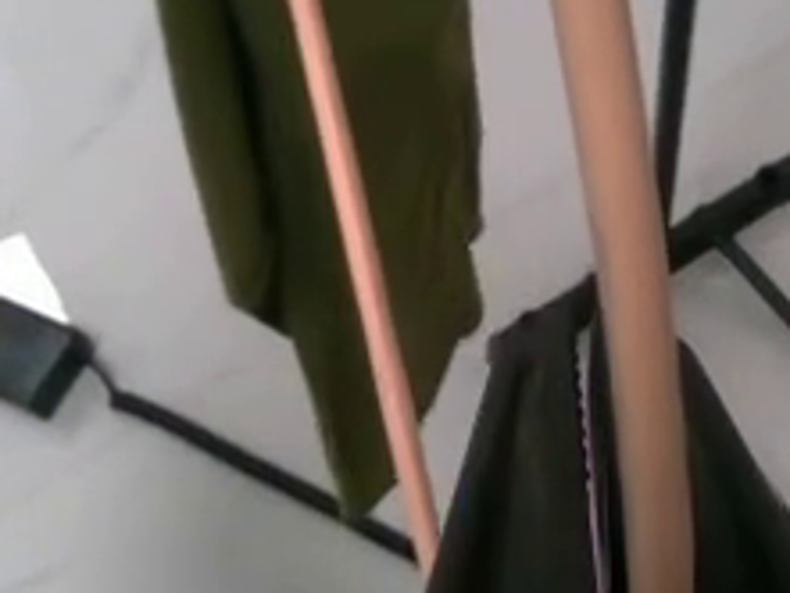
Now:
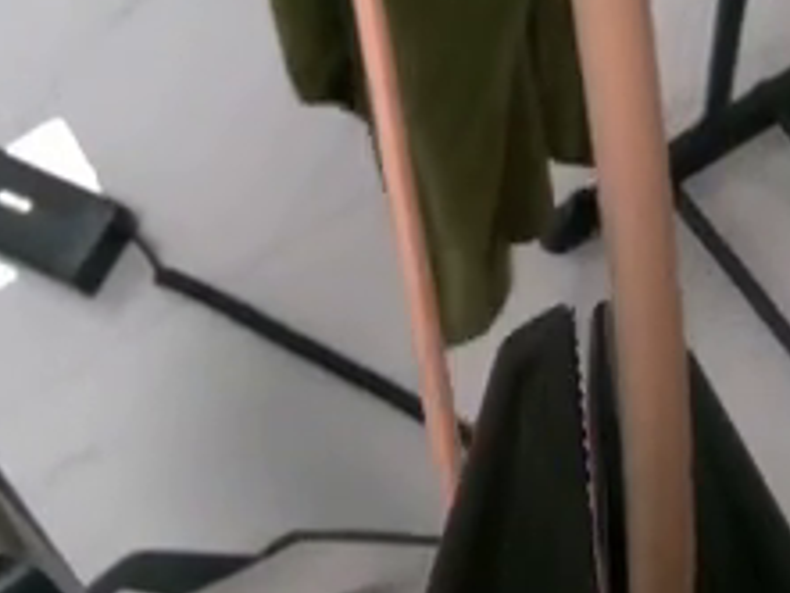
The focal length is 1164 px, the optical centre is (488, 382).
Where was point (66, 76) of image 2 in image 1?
[28, 202]
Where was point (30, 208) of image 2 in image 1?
out of view
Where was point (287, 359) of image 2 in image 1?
[241, 480]
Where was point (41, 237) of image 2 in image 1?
out of view
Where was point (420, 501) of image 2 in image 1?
out of view
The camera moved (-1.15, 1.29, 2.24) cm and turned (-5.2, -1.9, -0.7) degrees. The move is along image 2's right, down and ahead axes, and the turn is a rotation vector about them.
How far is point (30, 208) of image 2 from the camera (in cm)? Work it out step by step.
In image 1: out of view, so can't triangulate
Depth by eye ≈ 119.1 cm
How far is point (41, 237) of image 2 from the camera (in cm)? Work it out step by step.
In image 1: out of view, so can't triangulate
Depth by eye ≈ 118.2 cm
